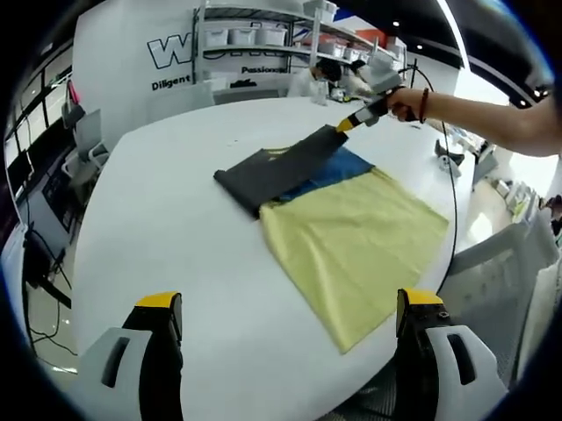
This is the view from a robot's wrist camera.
Give me the range from the camera to the spot at x=291, y=174. (Unit: centimetres) Format: JSON -> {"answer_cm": 37.4}
Judging from the image, how far is the spot at x=230, y=347 from the spot at x=268, y=241, in centimetres? Format: JSON -> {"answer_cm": 15.4}
Depth-wise, the spot at x=268, y=241 or the spot at x=396, y=346: which comes first? Format: JSON -> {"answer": "spot at x=396, y=346"}
From the spot at x=248, y=130, how far is the spot at x=291, y=174, in centimetres? Format: JSON -> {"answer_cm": 31.3}
Find the distance between the spot at x=248, y=130 and the camera. (Unit: centimetres) Format: JSON -> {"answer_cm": 57.6}
how far away is the spot at x=282, y=353 from the spot at x=396, y=346
(Unit: centimetres) Format: JSON -> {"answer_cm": 14.0}
What distance is the spot at x=148, y=189 from the camera at, in centimetres? Format: JSON -> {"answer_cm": 33.3}
